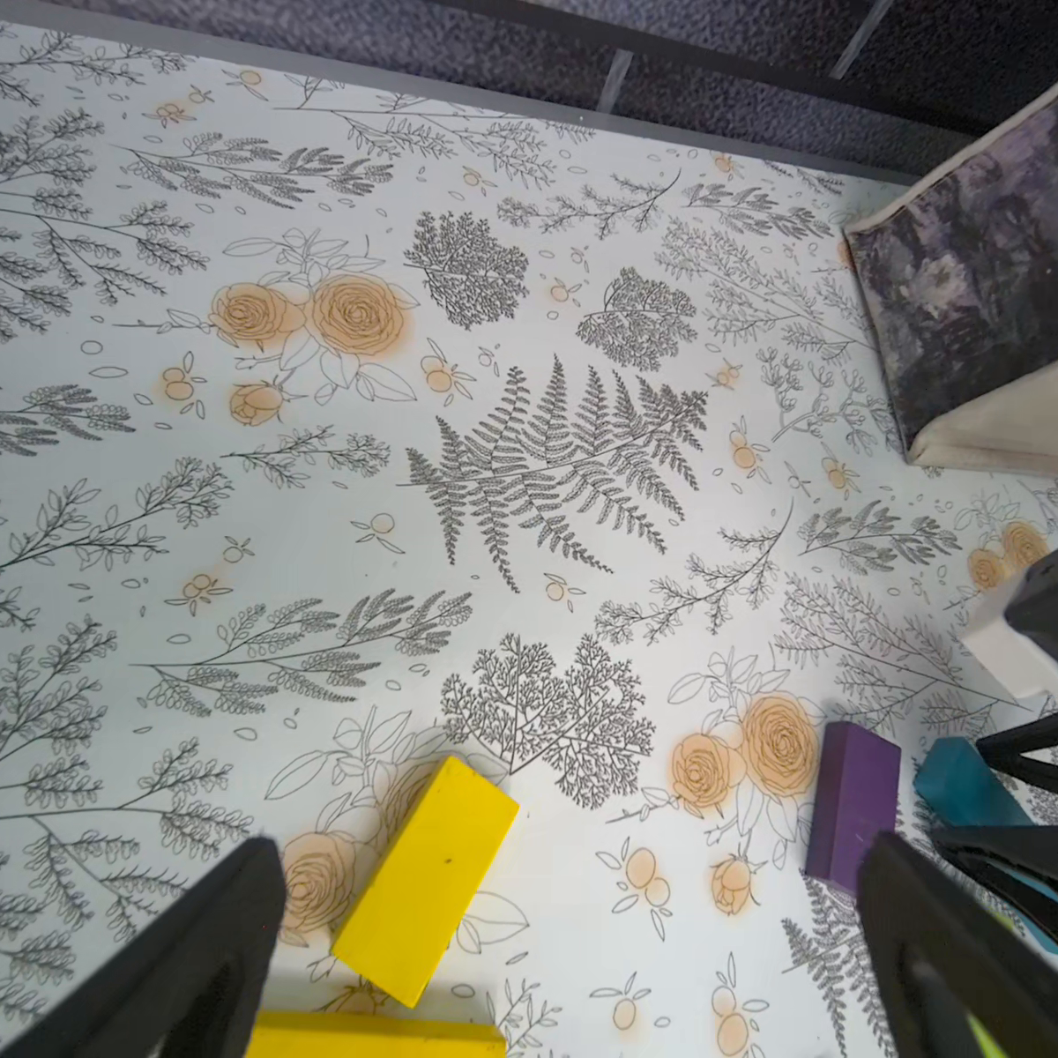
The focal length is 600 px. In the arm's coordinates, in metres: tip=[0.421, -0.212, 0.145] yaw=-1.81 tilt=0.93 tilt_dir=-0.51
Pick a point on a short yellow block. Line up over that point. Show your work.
Short yellow block: at (403, 923)
Spot straight below the gripper: (445, 833)
Offset right in the picture ≈ -0.011 m
Offset up in the picture ≈ -0.023 m
Picture right, in the arm's axes = (cos(yaw), sin(yaw)) = (cos(-1.81), sin(-1.81)) = (-0.237, -0.972)
Picture up, in the arm's axes = (-sin(yaw), cos(yaw)) = (0.972, -0.237)
Move = offset right × picture right + offset up × picture up = -0.011 × (-0.237, -0.972) + (-0.023) × (0.972, -0.237) = (-0.020, 0.016) m
Goal = tip + move = (0.421, -0.212) + (-0.020, 0.016) = (0.401, -0.196) m
Length of the move = √((-0.020)² + 0.016²) = 0.026 m
Lined up before the move (within 0.02 m)? 0.026 ≥ 0.02, so no
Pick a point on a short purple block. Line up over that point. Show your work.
Short purple block: at (855, 806)
Spot straight below the gripper: (445, 833)
Offset right in the picture ≈ 0.167 m
Offset up in the picture ≈ 0.007 m
Picture right, in the arm's axes = (cos(yaw), sin(yaw)) = (cos(-1.81), sin(-1.81)) = (-0.237, -0.972)
Picture up, in the arm's axes = (-sin(yaw), cos(yaw)) = (0.972, -0.237)
Move = offset right × picture right + offset up × picture up = 0.167 × (-0.237, -0.972) + 0.007 × (0.972, -0.237) = (-0.033, -0.164) m
Goal = tip + move = (0.421, -0.212) + (-0.033, -0.164) = (0.388, -0.376) m
Length of the move = √((-0.033)² + (-0.164)²) = 0.167 m
Lined up before the move (within 0.02 m)? 0.167 ≥ 0.02, so no
